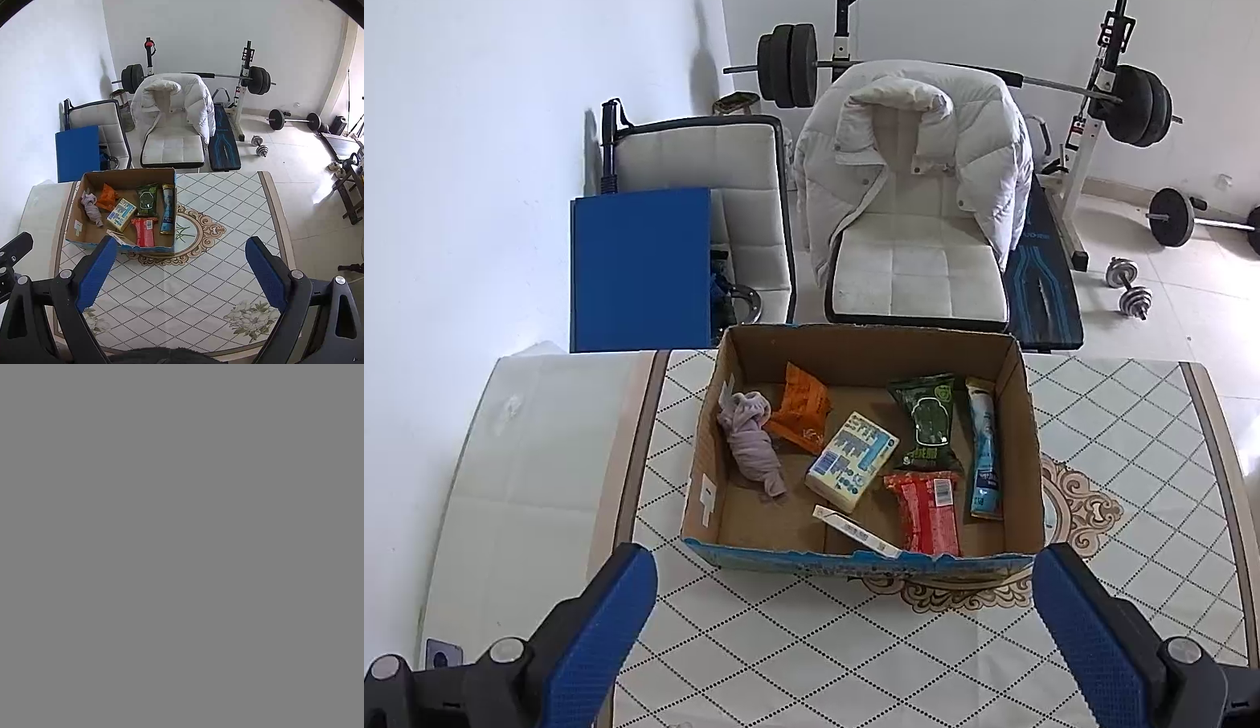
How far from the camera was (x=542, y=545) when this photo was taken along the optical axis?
531mm

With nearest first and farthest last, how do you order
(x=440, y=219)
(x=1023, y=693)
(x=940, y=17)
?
(x=1023, y=693) → (x=440, y=219) → (x=940, y=17)

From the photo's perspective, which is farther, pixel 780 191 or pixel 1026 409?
pixel 780 191

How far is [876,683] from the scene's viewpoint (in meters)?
0.422

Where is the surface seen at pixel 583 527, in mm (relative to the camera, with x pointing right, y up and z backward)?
(-292, -199, -545)

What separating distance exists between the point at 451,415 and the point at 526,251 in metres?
0.336

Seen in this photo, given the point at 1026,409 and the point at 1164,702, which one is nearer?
the point at 1164,702

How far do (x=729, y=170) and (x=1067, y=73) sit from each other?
5.459 feet

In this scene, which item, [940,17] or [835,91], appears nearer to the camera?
[835,91]

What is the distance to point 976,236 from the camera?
125.9cm

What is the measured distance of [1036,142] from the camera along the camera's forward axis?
6.139 ft

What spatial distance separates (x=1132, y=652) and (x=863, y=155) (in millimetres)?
1238

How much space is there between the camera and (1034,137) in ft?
6.052

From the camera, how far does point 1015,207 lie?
1.270 meters

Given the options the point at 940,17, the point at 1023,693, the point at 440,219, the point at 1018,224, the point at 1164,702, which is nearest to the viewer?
the point at 1164,702

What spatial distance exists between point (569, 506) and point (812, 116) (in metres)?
1.054

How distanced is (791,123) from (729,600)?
193.1 cm

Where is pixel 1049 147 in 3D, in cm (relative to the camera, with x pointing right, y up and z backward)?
(103.8, 99.7, -186.7)

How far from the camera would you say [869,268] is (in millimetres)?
1205

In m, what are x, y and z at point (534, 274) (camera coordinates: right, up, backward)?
(-0.527, 0.178, -0.813)

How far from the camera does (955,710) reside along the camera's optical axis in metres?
0.395

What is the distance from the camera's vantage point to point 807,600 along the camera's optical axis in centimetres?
48.3

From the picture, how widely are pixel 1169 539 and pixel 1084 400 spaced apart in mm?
227
